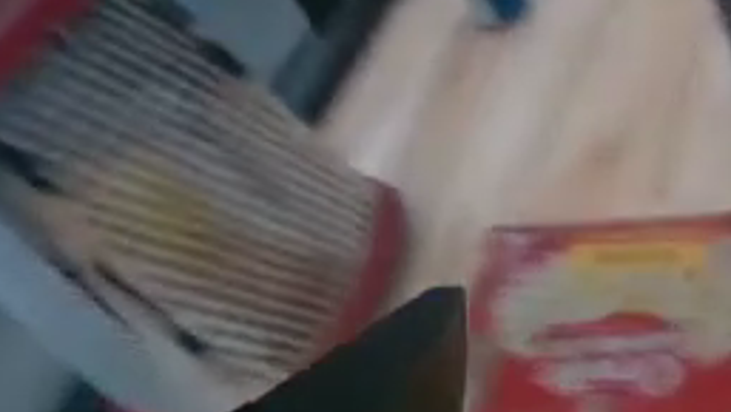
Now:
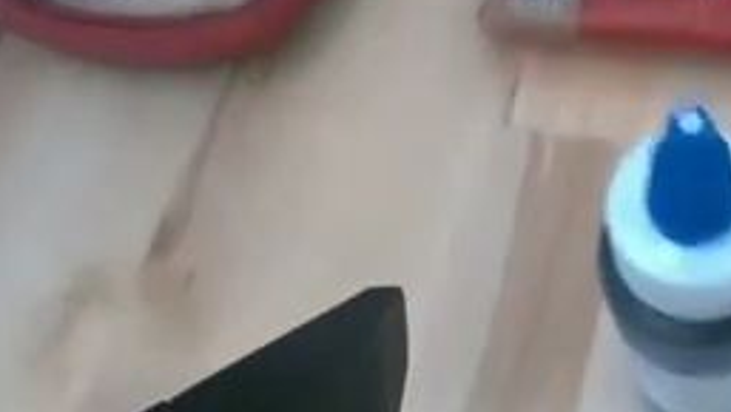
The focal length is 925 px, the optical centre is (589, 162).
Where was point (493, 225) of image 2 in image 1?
out of view
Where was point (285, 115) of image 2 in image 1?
out of view
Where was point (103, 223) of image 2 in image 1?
out of view
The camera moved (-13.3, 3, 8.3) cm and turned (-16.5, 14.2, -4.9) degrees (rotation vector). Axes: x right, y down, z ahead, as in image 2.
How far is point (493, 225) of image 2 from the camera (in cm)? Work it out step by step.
Same point in image 1: out of view, so can't triangulate
Depth: about 25.2 cm
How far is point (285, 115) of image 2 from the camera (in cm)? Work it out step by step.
Same point in image 1: out of view, so can't triangulate
Depth: about 27.8 cm
